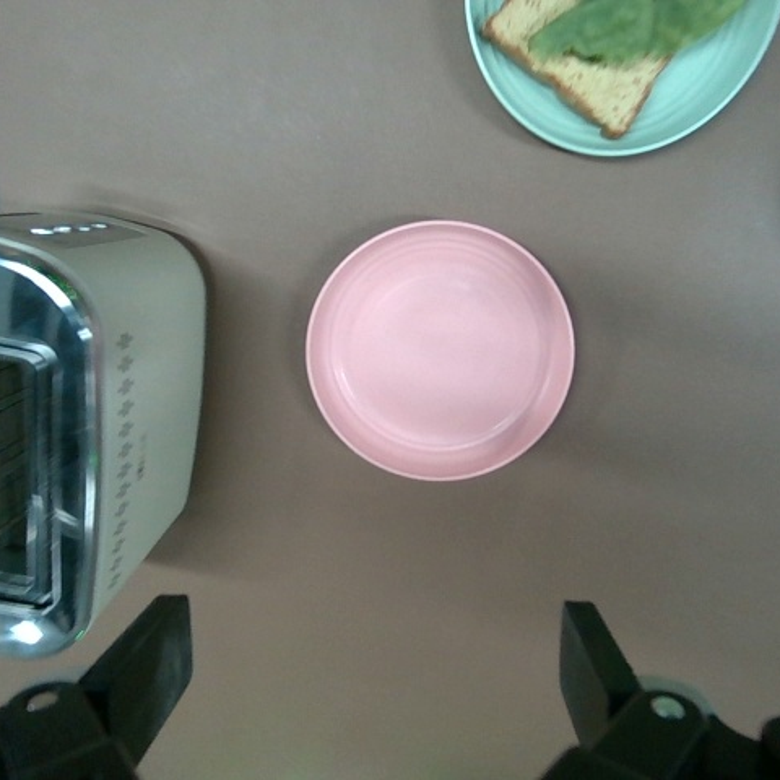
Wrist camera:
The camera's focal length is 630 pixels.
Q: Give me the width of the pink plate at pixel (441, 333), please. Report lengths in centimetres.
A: 19.8 cm
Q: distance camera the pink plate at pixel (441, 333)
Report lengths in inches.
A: 19.1 in
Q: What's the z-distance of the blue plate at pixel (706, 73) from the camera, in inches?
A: 16.3 in
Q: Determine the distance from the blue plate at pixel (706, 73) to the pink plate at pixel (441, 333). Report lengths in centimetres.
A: 25.0 cm
